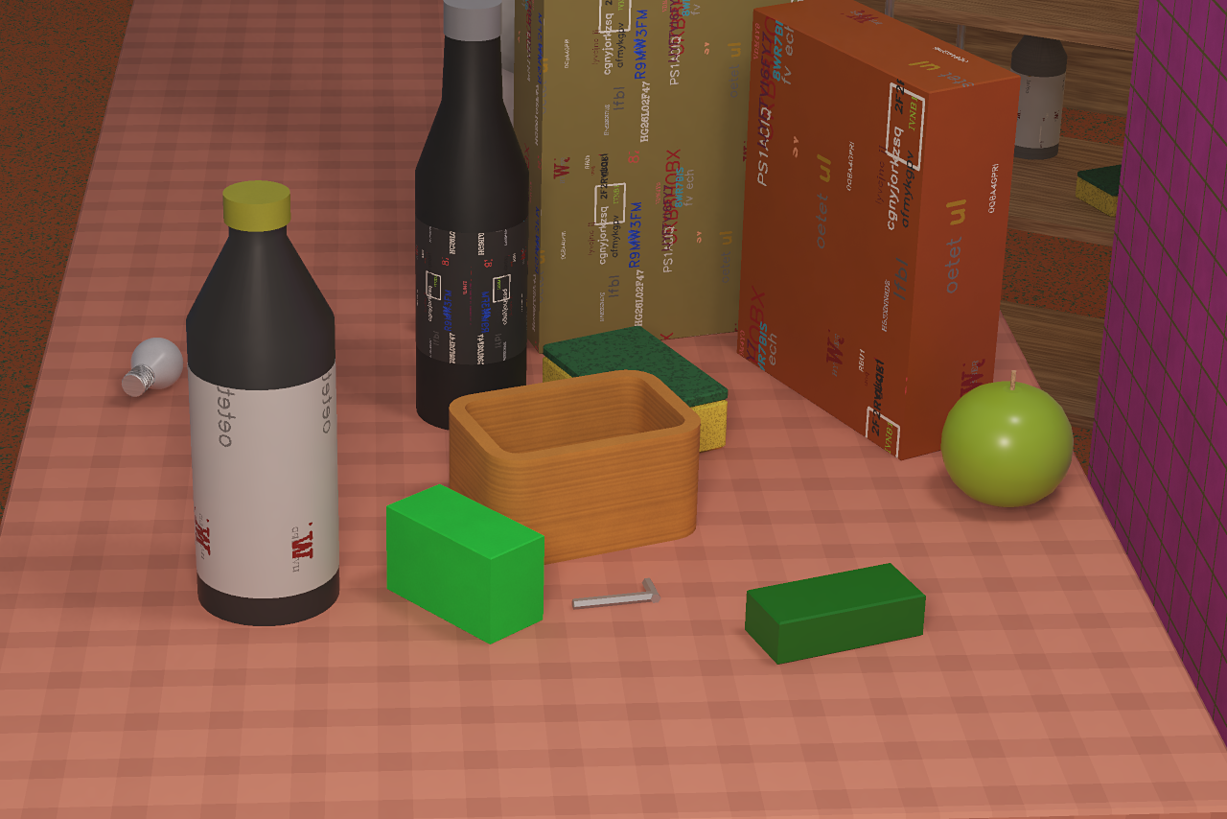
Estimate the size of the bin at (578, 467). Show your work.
Actual size ≈ 12.6 cm
Edge pixels: (450, 488), (699, 448)
Size in the image = √((699 - 450)² + (488 - 448)²) = 252 px
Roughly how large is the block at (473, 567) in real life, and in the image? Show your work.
Actual size ≈ 8.4 cm
Edge pixels: (386, 524), (542, 602)
Size in the image = √((542 - 386)² + (602 - 524)²) = 174 px
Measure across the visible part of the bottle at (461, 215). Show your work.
Actual size ≈ 5.9 cm
Edge pixels: (415, 215), (528, 215)
Size in the image = 528 - 415 = 113 px
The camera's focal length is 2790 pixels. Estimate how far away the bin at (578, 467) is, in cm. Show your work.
Depth = focal length × actual size / size in the image = 2790 × 12.6 / 252 = 139.5 cm
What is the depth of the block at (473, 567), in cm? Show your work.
Depth = focal length × actual size / size in the image = 2790 × 8.4 / 174 = 134.7 cm
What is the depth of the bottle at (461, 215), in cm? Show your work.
Depth = focal length × actual size / size in the image = 2790 × 5.9 / 113 = 145.7 cm
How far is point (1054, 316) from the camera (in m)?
3.53
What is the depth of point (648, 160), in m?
1.57
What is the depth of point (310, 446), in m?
1.28
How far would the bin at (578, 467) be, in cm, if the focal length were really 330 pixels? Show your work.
Depth = focal length × actual size / size in the image = 330 × 12.6 / 252 = 16.5 cm
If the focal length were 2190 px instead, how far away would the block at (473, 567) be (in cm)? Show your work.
Depth = focal length × actual size / size in the image = 2190 × 8.4 / 174 = 105.7 cm
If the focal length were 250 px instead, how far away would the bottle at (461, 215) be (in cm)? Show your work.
Depth = focal length × actual size / size in the image = 250 × 5.9 / 113 = 13.1 cm
